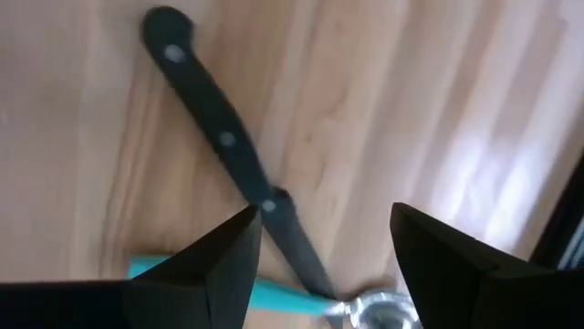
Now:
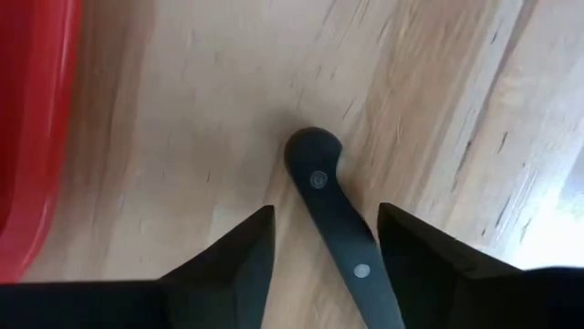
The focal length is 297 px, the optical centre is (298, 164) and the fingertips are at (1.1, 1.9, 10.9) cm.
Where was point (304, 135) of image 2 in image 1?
[155, 12]
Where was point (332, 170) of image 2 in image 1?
[187, 46]
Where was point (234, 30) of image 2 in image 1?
out of view
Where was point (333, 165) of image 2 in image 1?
[187, 42]
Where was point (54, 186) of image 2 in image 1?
out of view
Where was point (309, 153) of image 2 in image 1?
[161, 29]
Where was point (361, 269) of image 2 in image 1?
[226, 136]
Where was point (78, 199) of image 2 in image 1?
out of view
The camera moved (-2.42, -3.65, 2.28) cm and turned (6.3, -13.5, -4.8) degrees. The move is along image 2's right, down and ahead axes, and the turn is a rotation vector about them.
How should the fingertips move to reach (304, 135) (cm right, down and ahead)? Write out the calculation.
Same point in image 1: (155, 12)
Lens distortion: small
With the camera's turn undone = (155, 12) rotated by (-6.3, 13.5, 4.8) degrees = (248, 53)
Parallax in y = 53 − 135 = -82 px
Pixels from centre = 53 − 164 = -111 px
Depth = (focal length × move down − pixels from centre × move ahead) / parallax = (297 × (-3.65) − (-111) × 2.28) / (-82) = (-1084.05 − (-253.08)) / (-82) = -830.97 / (-82) = 10.1 cm
Right of the camera = (x − centre x) × depth / focal length = (304 − 298) × 10.1 / 297 = 0.2 cm
Down from the camera = (y − centre y) × depth / focal length = (135 − 164) × 10.1 / 297 = -1.0 cm
Offset = (right, down, depth) − fingertips = (0.2, -1.0, 10.1) − (1.1, 1.9, 10.9) = (-0.9, -2.9, -0.8) cm
Between the fingers? no
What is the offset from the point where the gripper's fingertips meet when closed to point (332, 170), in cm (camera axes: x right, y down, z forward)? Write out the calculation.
Same point in image 1: (187, 46)
Lens distortion: small
With the camera's turn undone = (187, 46) rotated by (-6.3, 13.5, 4.8) degrees = (272, 82)
Parallax in y = 82 − 170 = -88 px
Pixels from centre = 82 − 164 = -82 px
Depth = (focal length × move down − pixels from centre × move ahead) / parallax = (297 × (-3.65) − (-82) × 2.28) / (-88) = (-1084.05 − (-186.96)) / (-88) = -897.09 / (-88) = 10.2 cm
Right of the camera = (x − centre x) × depth / focal length = (332 − 298) × 10.2 / 297 = 1.2 cm
Down from the camera = (y − centre y) × depth / focal length = (170 − 164) × 10.2 / 297 = 0.2 cm
Offset = (right, down, depth) − fingertips = (1.2, 0.2, 10.2) − (1.1, 1.9, 10.9) = (0.1, -1.7, -0.7) cm
Between the fingers? no
